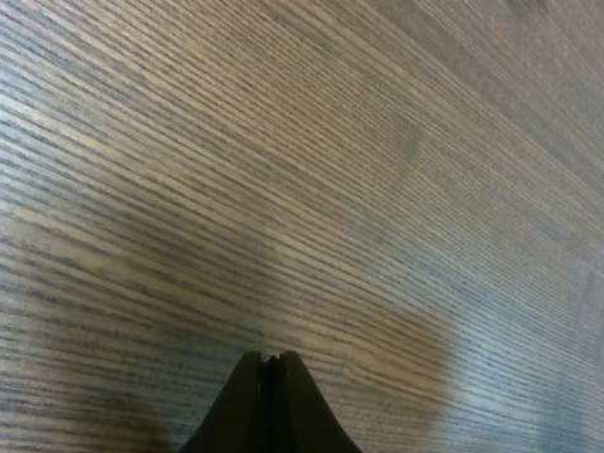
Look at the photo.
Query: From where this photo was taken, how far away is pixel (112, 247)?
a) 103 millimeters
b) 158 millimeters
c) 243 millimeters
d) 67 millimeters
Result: a
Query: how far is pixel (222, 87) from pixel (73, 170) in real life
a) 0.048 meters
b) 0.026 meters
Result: a
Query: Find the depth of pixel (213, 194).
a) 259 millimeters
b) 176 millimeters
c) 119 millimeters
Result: c
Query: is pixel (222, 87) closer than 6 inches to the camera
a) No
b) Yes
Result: b
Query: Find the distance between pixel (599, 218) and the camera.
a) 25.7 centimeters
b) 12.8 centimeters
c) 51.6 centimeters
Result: a
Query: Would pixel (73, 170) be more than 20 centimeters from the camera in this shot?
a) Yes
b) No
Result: b
